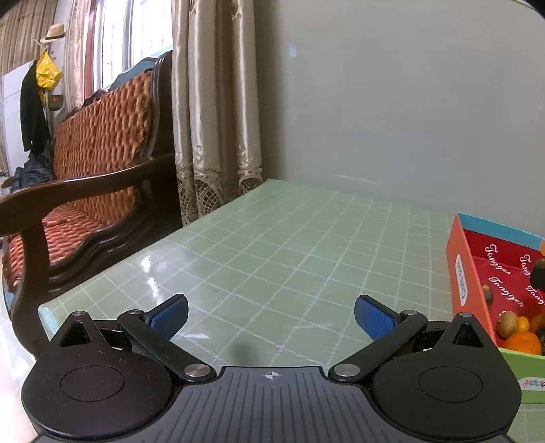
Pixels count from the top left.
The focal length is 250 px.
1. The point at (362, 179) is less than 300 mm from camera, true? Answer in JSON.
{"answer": false}
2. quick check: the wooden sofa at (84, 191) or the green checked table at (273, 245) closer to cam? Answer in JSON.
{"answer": "green checked table"}
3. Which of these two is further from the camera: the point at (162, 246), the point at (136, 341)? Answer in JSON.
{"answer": "point at (162, 246)"}
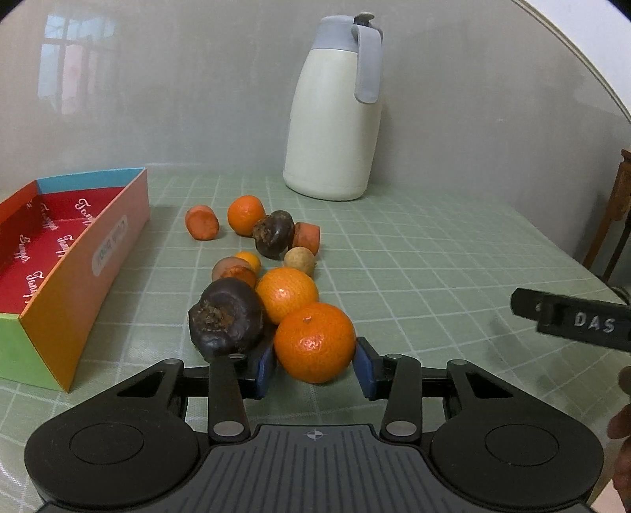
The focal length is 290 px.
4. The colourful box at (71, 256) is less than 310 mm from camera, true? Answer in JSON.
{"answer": true}
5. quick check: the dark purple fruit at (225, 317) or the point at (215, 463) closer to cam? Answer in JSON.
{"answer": "point at (215, 463)"}
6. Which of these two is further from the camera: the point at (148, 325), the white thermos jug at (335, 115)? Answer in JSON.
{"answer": "white thermos jug at (335, 115)"}
